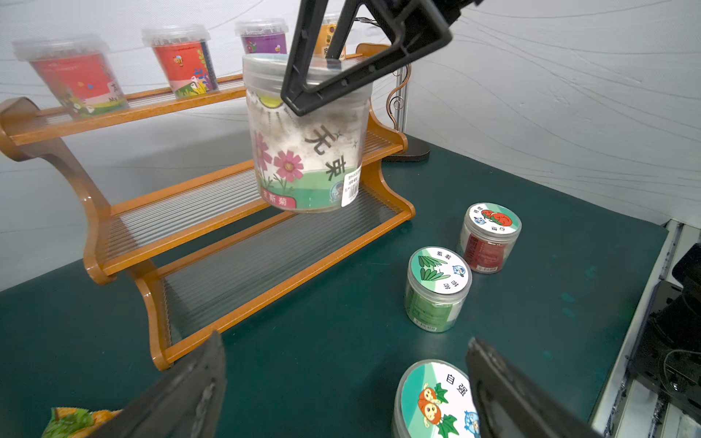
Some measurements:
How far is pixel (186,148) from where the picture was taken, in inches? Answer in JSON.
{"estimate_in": 22.2}
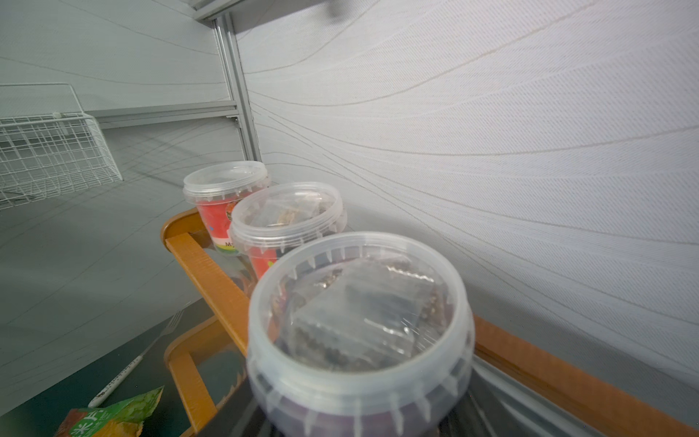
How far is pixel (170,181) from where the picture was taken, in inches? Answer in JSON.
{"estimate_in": 21.0}
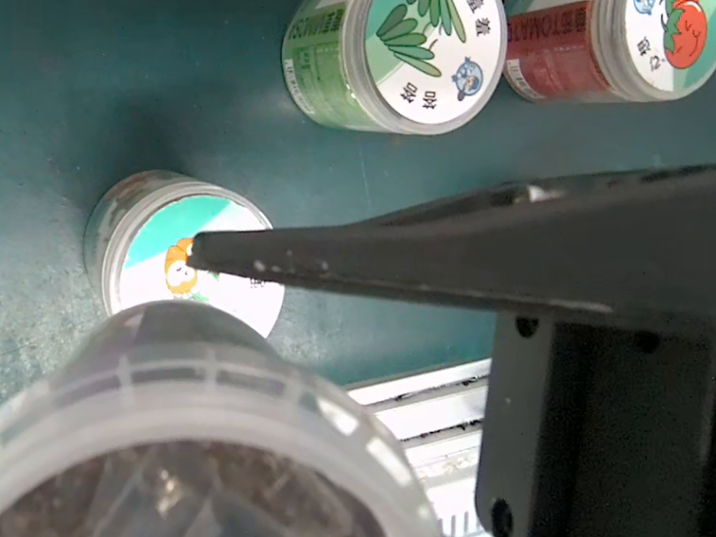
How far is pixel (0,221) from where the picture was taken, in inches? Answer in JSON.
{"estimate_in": 11.9}
